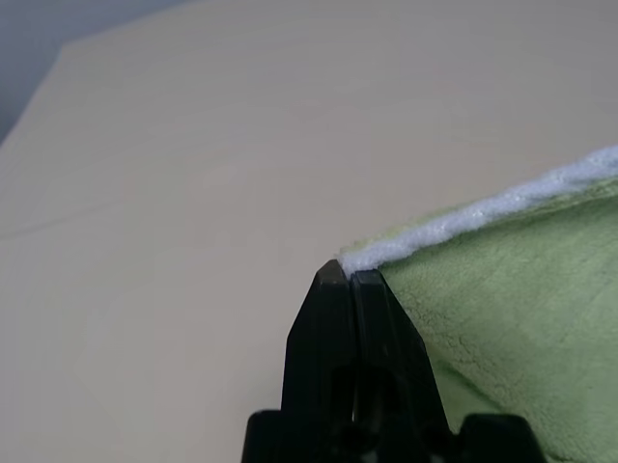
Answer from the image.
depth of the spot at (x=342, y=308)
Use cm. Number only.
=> 9.2
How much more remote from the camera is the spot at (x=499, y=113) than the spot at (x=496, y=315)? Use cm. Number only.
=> 15.2
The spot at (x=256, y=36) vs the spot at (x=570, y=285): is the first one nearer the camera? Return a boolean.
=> False
